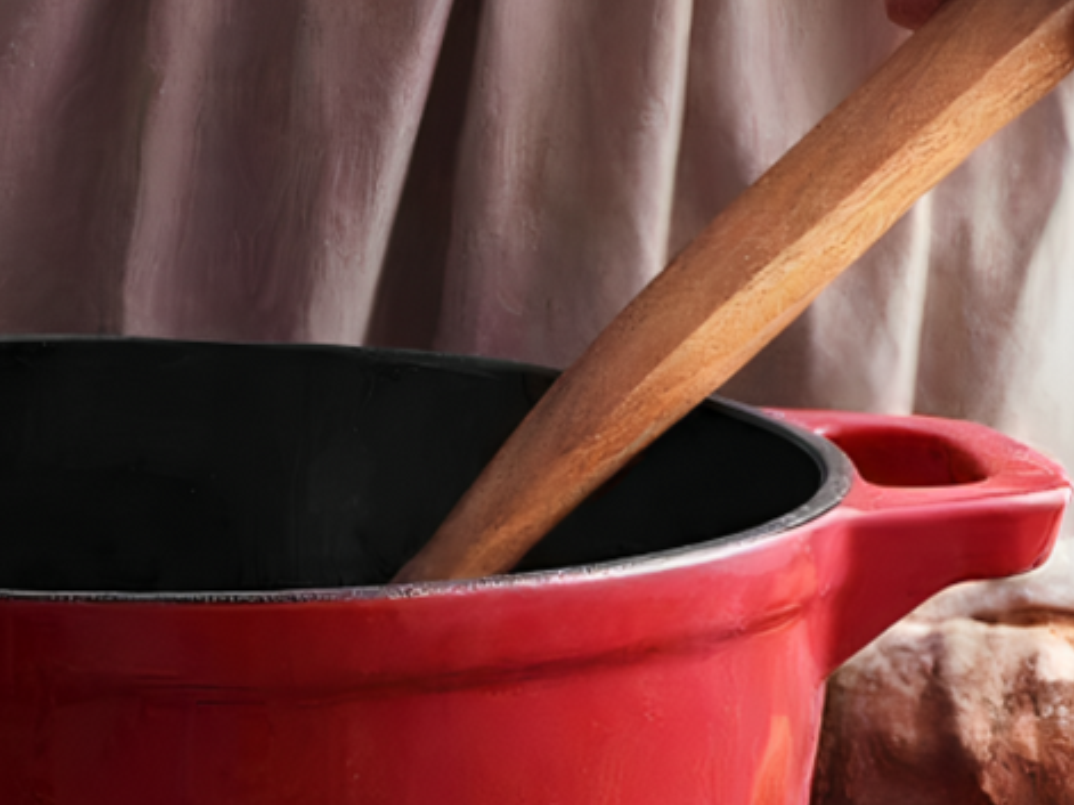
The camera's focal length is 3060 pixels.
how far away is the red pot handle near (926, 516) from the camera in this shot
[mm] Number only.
515
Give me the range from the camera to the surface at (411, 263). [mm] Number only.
754
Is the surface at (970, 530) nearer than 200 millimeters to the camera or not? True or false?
false
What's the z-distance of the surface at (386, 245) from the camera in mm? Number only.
748
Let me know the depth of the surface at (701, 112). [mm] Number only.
737
